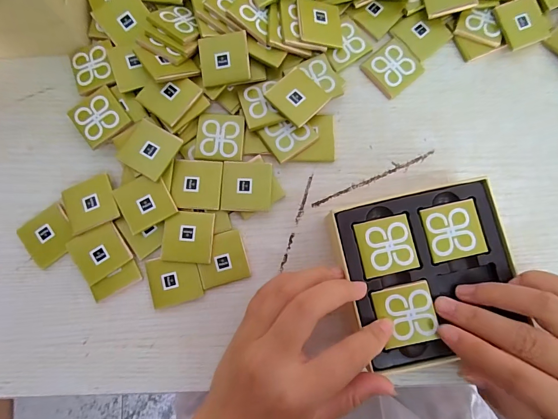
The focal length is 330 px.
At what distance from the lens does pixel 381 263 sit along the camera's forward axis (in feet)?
0.685

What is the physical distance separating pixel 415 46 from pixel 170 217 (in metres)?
0.230

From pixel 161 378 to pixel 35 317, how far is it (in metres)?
0.103

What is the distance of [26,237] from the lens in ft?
0.784

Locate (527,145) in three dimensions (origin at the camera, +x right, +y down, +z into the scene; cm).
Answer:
(19.2, -4.9, 25.3)

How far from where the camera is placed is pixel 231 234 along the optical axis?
24.1 cm

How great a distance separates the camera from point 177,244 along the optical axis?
0.235 m

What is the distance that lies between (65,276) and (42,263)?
18 mm

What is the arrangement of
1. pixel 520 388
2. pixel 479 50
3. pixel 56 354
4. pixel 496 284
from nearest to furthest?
pixel 520 388
pixel 496 284
pixel 56 354
pixel 479 50

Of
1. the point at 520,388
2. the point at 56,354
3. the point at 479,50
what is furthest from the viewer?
the point at 479,50

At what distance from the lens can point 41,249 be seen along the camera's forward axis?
0.789 feet

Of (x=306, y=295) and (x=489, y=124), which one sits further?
(x=489, y=124)

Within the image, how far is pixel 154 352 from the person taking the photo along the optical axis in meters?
0.235

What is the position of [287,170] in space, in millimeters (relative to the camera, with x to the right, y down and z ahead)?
(7, -30, 252)

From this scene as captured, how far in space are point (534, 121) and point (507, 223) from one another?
0.277 feet

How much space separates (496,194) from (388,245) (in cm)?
10.8

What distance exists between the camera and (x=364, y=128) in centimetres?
25.6

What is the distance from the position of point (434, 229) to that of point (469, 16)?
175 millimetres

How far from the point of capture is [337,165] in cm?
25.2

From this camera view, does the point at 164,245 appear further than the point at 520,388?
Yes

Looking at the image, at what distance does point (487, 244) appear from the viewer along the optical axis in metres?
0.211

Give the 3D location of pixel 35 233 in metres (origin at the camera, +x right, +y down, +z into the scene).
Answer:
(-0.176, 0.017, 0.237)

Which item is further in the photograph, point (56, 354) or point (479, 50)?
point (479, 50)
